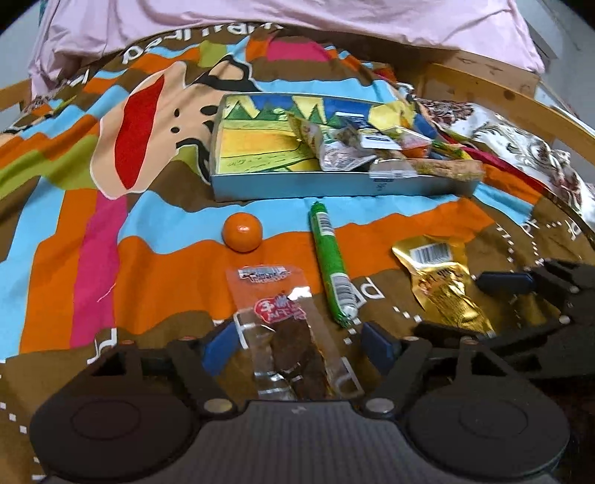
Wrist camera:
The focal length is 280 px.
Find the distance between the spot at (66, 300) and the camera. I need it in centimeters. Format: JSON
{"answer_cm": 13.0}
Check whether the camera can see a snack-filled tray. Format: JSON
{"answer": true}
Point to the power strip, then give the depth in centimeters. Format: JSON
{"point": null, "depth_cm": null}
